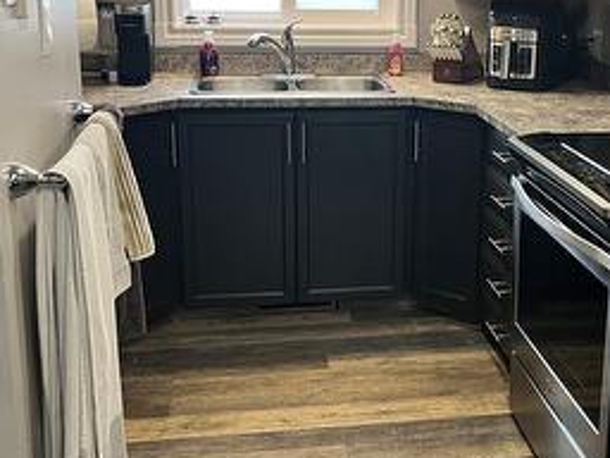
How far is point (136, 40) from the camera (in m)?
3.33
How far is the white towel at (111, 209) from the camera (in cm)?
185.3
